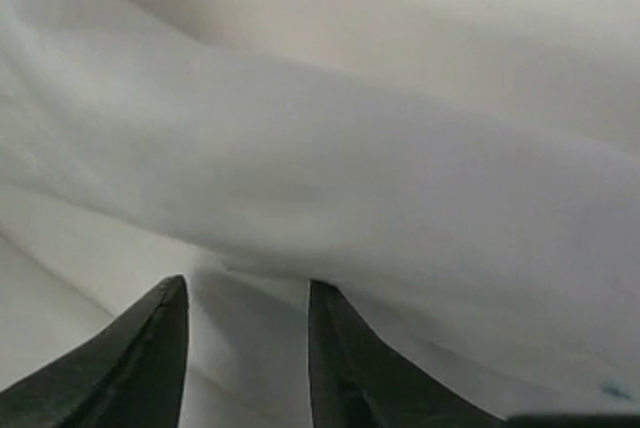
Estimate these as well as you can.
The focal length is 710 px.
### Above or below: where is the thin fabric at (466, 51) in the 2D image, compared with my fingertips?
above

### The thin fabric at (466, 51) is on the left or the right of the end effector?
right

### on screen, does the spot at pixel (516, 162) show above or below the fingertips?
above

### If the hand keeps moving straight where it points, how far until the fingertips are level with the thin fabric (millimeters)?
28

